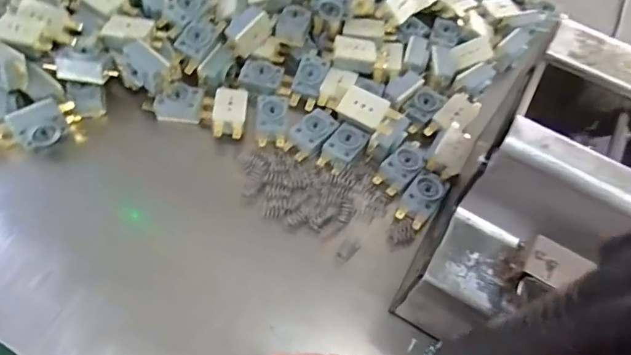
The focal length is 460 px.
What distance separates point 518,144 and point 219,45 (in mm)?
279

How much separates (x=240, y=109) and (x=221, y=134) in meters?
0.03

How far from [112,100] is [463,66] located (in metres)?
0.32

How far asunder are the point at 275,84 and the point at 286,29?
0.06 m

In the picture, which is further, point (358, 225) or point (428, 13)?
point (428, 13)

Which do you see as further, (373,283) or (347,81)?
(347,81)

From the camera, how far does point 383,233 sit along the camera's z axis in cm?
37.2

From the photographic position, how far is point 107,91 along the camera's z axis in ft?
1.34

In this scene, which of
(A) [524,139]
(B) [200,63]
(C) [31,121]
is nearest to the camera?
(A) [524,139]

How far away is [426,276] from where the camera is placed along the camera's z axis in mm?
264

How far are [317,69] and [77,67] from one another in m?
0.20

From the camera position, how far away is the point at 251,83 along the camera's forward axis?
41.8cm

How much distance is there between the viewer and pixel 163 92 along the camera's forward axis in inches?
15.60

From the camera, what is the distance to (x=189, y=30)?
16.24 inches

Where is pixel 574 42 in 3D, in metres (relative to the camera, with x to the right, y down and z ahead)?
(0.158, -0.082, 0.282)

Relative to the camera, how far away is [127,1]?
0.42 meters

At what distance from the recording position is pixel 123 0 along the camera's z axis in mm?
419

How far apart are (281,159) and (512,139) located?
19.5 cm

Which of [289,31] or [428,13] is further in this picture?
[428,13]

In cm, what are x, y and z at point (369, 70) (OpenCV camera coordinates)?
(5.0, -10.0, 43.1)

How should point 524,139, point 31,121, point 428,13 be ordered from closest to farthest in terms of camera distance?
point 524,139 → point 31,121 → point 428,13

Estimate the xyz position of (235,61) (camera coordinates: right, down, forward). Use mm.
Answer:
(-74, -108, 428)

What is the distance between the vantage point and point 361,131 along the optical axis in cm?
39.2
